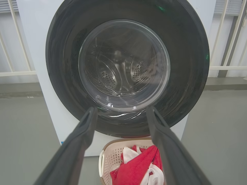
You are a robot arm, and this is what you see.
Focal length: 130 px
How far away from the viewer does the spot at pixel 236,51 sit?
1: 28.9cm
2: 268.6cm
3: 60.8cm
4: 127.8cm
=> 4
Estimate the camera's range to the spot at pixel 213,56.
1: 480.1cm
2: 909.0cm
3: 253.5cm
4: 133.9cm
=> 4
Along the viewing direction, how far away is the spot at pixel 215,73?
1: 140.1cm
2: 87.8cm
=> 1
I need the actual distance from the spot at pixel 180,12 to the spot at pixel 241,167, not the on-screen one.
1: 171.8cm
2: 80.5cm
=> 2
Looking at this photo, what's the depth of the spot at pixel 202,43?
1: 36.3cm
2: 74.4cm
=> 1
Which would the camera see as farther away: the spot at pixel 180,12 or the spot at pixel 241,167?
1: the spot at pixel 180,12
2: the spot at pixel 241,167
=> 2
